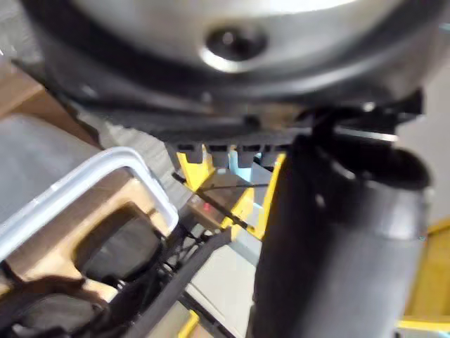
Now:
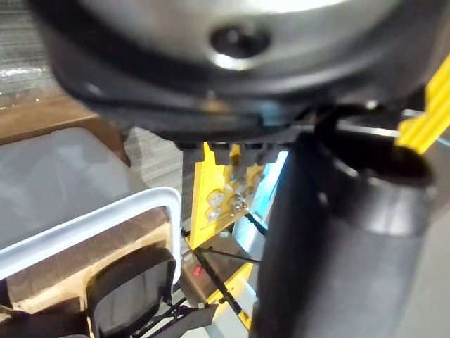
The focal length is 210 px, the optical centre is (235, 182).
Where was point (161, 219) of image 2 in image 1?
[125, 178]
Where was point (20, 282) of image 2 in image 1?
[18, 258]
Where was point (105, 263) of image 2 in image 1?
[87, 227]
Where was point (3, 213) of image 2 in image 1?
out of view
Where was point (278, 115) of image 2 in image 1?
on the gripper
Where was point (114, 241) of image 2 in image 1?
[88, 207]
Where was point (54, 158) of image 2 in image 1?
[3, 147]
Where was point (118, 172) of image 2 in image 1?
[64, 144]
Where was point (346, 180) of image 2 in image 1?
on the gripper
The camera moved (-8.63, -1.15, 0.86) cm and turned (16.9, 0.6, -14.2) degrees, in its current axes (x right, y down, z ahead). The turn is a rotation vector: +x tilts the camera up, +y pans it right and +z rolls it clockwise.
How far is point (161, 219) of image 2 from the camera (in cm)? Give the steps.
In image 1: (125, 178)
Lens distortion: small
Corrected for the turn = (125, 178) rotated by (-16.9, -0.6, 14.2) degrees = (117, 212)
Parallax in x = 117 - 161 = -44 px
Pixels from centre = 117 - 235 = -118 px
Depth = (focal length * move right - pixels from centre * move ahead) / parallax = (210 * (-8.63) - (-118) * 0.86) / (-44) = (-1812.3 - (-101.48)) / (-44) = -1710.82 / (-44) = 38.9 cm
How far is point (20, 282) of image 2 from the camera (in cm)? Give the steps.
In image 1: (18, 258)
Lens distortion: small
Corrected for the turn = (18, 258) rotated by (-16.9, -0.6, 14.2) degrees = (-36, 270)
Parallax in x = -36 - 20 = -56 px
Pixels from centre = -36 - 235 = -271 px
Depth = (focal length * move right - pixels from centre * move ahead) / parallax = (210 * (-8.63) - (-271) * 0.86) / (-56) = (-1812.3 - (-233.06)) / (-56) = -1579.24 / (-56) = 28.2 cm
